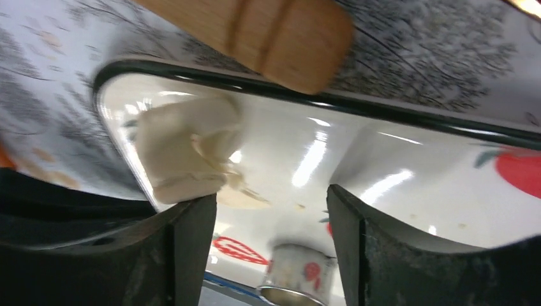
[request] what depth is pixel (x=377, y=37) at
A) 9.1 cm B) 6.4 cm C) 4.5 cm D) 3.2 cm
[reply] A
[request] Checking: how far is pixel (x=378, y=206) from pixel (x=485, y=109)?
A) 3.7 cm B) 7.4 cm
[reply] B
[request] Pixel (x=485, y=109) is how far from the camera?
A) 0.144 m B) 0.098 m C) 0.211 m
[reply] B
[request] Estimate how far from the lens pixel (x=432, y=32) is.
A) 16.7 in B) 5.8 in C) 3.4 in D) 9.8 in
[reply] C
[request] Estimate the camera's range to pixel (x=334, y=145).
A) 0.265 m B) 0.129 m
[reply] B
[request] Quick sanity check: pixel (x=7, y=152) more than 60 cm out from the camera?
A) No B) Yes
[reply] A
